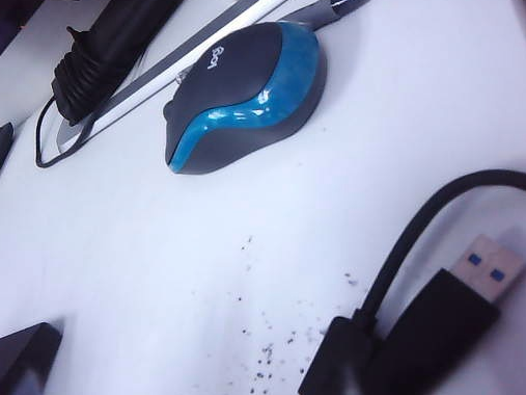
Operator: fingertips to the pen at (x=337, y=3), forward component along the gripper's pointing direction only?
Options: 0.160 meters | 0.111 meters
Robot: 0.160 meters
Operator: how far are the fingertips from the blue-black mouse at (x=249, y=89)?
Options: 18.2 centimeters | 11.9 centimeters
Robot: 11.9 centimeters
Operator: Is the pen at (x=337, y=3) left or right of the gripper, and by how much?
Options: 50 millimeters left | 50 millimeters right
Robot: 50 millimeters right
